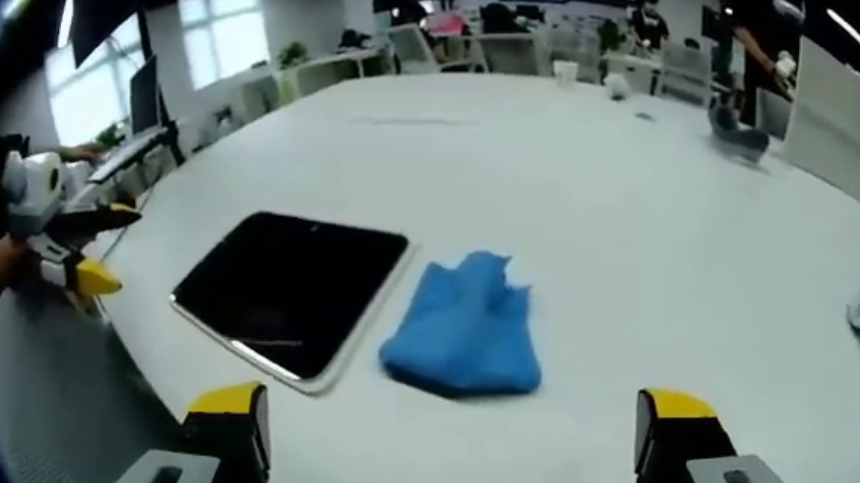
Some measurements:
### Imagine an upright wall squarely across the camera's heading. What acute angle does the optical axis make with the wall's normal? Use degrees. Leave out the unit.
38

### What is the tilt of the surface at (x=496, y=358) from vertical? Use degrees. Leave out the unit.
79

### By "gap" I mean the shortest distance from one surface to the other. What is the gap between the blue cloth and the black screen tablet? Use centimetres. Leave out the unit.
3.3

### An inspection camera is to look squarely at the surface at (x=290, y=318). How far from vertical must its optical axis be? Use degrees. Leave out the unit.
0

